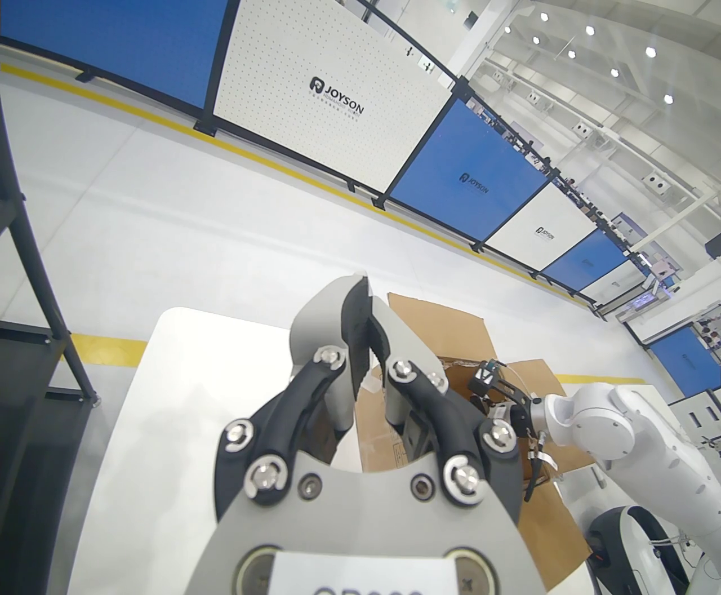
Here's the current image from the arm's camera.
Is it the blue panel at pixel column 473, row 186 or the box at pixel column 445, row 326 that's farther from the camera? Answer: The blue panel.
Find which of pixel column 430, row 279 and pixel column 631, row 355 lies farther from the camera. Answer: Pixel column 631, row 355.
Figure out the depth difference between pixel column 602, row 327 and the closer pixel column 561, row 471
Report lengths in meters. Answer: 3.39 m.
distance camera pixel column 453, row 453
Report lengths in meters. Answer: 0.06 m.
